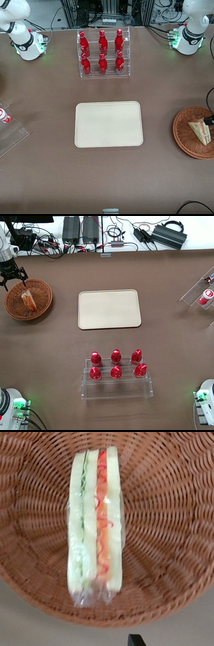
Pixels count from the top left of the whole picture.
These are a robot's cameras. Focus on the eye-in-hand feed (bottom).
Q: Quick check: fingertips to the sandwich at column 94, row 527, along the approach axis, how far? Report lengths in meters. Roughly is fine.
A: 0.07
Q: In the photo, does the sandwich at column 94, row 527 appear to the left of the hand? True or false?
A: False
